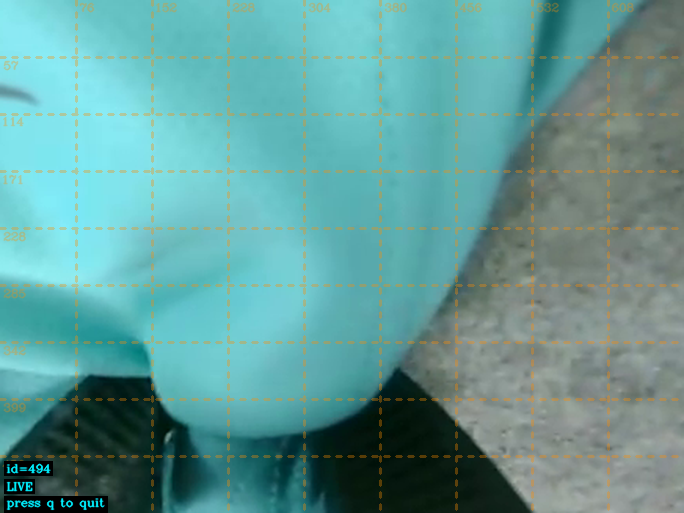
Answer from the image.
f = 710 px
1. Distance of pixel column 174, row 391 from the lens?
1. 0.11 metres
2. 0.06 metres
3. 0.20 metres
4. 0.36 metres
1
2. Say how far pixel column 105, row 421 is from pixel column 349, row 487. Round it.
0.04 metres
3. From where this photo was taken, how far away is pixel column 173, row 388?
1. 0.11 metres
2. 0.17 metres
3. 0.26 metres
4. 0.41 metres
1
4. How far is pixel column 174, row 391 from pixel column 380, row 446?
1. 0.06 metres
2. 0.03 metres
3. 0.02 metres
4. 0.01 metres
2
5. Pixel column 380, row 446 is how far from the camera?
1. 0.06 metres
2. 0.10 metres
2
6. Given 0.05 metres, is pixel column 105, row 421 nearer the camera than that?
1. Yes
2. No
2
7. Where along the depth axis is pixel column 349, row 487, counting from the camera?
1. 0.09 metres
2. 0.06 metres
1
